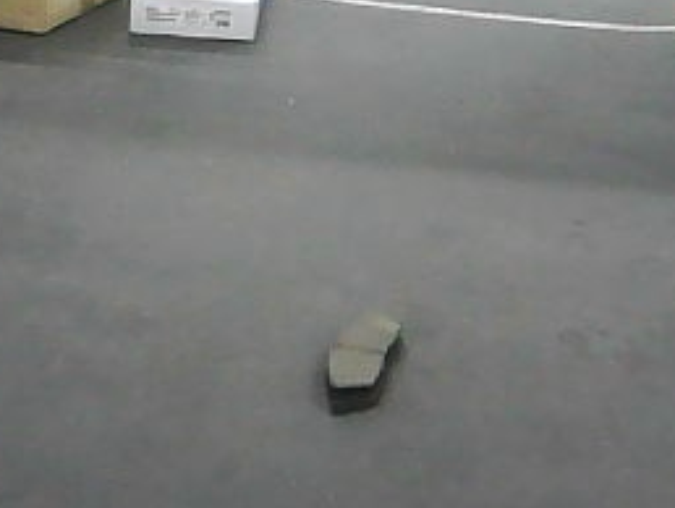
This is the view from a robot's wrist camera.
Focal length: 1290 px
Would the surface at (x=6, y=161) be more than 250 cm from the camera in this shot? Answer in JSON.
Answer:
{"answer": false}
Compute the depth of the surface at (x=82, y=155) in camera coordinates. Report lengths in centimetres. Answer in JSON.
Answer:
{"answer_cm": 107.5}
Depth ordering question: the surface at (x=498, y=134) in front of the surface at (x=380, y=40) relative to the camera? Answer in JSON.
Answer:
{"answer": true}
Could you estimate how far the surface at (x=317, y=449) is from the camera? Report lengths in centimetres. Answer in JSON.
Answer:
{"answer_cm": 68.1}
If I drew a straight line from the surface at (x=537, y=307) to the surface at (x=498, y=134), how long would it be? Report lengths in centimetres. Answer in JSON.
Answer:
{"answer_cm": 37.8}
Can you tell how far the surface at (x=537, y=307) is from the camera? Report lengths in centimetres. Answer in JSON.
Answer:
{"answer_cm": 86.5}
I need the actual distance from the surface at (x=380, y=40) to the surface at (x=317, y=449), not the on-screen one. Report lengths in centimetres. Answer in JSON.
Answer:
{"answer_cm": 91.1}
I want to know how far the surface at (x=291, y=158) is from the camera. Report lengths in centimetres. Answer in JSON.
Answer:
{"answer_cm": 110.8}
